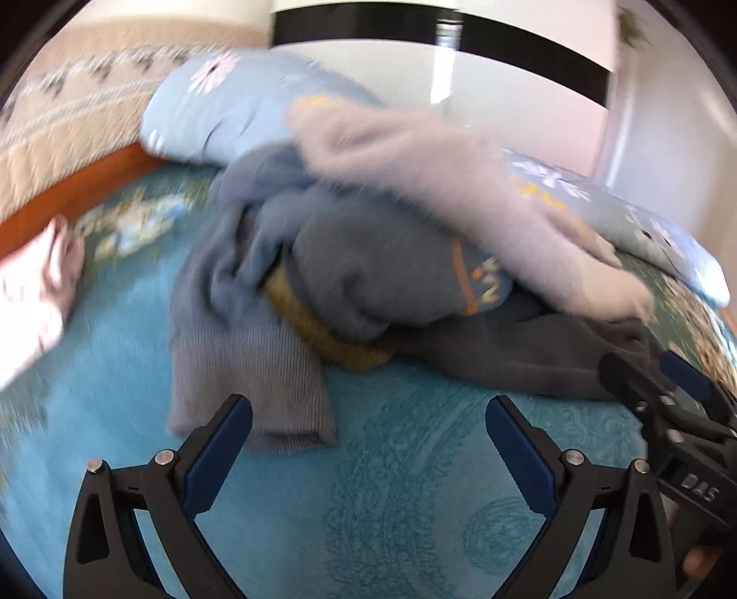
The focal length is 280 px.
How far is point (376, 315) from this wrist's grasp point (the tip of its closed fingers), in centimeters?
4.1

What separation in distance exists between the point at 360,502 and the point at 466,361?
108 mm

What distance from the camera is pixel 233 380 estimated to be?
0.448ft

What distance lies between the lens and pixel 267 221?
0.148 meters

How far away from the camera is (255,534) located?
0.317 ft

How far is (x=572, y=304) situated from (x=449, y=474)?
175mm

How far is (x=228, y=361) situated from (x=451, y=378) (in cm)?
14.1

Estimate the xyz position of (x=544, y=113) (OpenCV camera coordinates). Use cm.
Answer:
(103.1, -118.4, 109.7)

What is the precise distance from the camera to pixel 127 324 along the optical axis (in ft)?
0.667

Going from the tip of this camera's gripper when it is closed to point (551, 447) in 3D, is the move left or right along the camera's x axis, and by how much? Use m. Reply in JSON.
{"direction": "right", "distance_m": 0.057}

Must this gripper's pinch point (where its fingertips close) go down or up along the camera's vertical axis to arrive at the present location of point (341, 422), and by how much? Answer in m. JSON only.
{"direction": "down", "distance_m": 0.029}

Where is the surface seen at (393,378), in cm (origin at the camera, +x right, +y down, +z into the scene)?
(1.7, 4.3, 19.0)

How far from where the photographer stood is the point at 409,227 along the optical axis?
15.2 centimetres

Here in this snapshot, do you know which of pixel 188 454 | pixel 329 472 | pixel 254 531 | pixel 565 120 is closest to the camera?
pixel 188 454

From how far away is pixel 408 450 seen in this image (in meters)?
0.148

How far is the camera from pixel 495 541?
0.098 metres

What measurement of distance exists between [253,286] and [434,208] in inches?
4.39

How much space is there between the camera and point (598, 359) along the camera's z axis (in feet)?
0.554

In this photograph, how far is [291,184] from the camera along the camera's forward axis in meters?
0.168

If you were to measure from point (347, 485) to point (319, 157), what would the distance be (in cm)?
18.4

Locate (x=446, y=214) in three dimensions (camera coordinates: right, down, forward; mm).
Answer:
(46, -60, 155)

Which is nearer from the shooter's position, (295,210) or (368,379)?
(295,210)

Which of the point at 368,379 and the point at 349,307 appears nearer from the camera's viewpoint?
the point at 349,307

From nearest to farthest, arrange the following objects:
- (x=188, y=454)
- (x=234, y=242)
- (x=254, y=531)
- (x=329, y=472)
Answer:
(x=188, y=454) → (x=254, y=531) → (x=329, y=472) → (x=234, y=242)

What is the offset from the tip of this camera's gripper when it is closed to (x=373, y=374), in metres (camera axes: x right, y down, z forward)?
(0.004, 0.005, 0.063)

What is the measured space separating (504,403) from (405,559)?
0.292 ft

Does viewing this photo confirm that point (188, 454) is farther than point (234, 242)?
No
